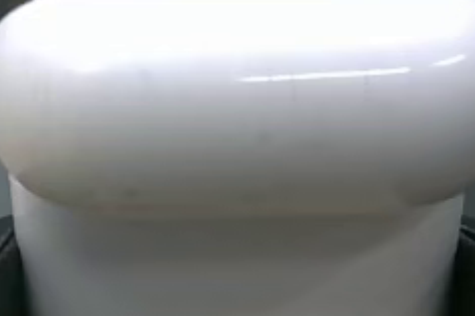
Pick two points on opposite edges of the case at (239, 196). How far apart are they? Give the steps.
Actual span ≈ 4.5 cm
Opposite edges: (12, 200), (461, 194)
Span in pixels = √((461 − 12)² + (200 − 194)²) = 449 px
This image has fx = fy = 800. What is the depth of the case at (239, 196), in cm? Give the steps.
Distance from the camera = focal length × actual span / span in pixels = 800 × 4.5 / 449 = 8.0 cm
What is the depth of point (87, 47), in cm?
7.0
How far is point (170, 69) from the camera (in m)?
0.07
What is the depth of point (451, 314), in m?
0.09
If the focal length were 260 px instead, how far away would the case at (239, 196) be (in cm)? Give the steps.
Distance from the camera = focal length × actual span / span in pixels = 260 × 4.5 / 449 = 2.6 cm
